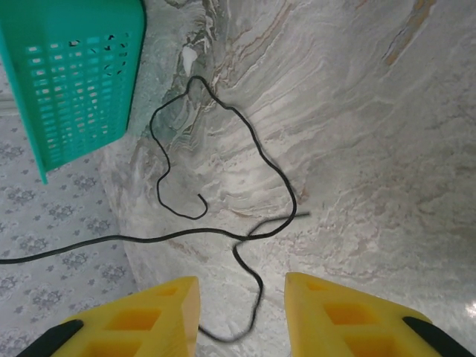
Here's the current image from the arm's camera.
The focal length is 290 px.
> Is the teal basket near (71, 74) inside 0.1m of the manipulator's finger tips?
No.
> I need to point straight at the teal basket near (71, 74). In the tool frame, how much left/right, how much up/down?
Left 0.135m / up 0.049m.
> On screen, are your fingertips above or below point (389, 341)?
Above.
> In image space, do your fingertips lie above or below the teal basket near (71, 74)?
Below.
